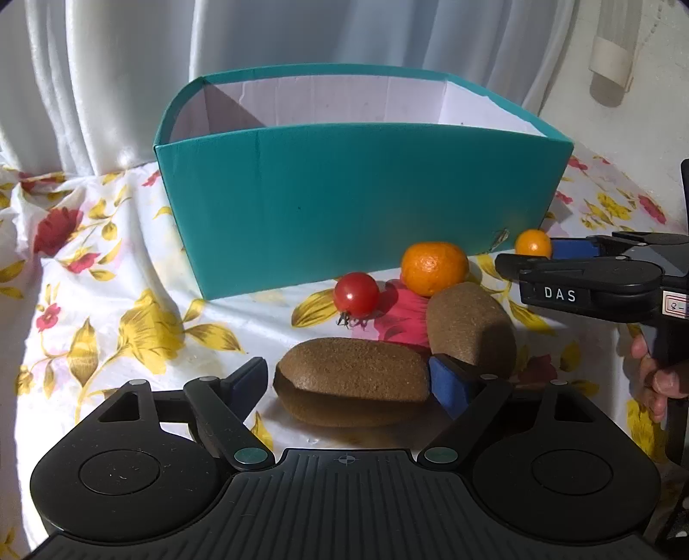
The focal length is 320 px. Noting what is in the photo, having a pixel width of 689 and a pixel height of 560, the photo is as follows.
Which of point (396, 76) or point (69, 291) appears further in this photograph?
point (396, 76)

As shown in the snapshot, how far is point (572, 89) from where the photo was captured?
0.486 meters

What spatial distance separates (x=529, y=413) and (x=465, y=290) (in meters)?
0.101

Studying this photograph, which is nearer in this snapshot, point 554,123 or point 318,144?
point 318,144

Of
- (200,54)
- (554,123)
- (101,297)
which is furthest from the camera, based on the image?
(554,123)

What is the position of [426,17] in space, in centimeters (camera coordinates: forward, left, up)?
(34.7, -12.2, 40.1)

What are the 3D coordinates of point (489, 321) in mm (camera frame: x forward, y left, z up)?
(156, -76, -19)

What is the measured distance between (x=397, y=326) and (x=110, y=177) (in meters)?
0.384

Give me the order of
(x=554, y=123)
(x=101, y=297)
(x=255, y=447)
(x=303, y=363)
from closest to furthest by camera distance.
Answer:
(x=255, y=447)
(x=303, y=363)
(x=101, y=297)
(x=554, y=123)

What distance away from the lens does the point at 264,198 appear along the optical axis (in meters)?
0.158

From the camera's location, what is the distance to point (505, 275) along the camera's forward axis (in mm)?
220

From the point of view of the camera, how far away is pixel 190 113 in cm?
23.0

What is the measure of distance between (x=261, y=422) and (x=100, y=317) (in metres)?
0.143

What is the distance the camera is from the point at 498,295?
0.718 feet

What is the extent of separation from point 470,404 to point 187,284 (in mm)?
196

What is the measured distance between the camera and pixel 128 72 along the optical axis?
24.1 cm

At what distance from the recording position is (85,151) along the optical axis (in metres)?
0.284

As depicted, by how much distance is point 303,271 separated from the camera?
205mm

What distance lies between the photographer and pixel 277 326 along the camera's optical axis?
0.191 meters

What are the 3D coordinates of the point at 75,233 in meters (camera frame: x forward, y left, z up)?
(0.245, 0.279, 0.053)

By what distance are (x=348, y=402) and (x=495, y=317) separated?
0.294 feet

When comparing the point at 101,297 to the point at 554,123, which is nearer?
the point at 101,297

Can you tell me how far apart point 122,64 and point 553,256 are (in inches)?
18.70
